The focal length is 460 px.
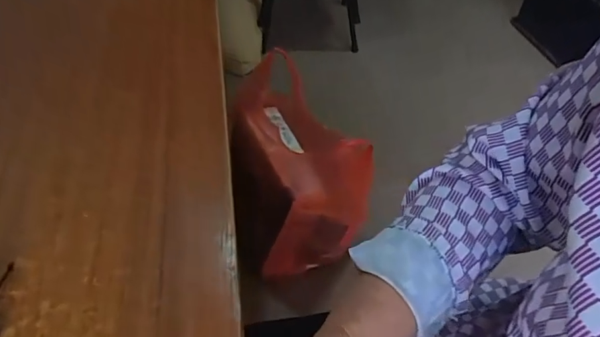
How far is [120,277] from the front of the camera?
15.37 inches

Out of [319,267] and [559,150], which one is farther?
[319,267]

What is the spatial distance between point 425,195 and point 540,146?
0.266ft

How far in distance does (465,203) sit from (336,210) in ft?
2.032

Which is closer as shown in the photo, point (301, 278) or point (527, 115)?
point (527, 115)

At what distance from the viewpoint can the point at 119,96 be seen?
1.781ft

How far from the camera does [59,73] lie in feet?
1.878

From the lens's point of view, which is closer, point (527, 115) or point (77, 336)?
point (527, 115)

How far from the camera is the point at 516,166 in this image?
1.002ft

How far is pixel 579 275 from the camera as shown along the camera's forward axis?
196 millimetres

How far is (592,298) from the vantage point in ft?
0.627

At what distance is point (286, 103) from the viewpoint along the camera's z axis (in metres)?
1.136

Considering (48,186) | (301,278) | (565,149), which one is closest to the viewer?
(565,149)

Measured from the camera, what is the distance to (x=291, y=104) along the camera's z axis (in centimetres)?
115.4

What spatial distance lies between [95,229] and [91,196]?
0.132 ft

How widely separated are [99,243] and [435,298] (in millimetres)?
290

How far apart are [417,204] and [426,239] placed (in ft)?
0.113

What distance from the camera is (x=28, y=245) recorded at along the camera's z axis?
408 mm

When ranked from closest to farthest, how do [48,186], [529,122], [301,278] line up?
[529,122], [48,186], [301,278]

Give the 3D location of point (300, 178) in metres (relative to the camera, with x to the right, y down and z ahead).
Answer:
(0.001, 0.018, 0.864)

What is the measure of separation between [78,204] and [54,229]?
0.102 ft

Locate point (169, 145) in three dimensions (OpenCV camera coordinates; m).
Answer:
(-0.147, -0.026, 0.520)

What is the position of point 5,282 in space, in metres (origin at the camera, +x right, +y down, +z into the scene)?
(-0.245, 0.095, 0.384)
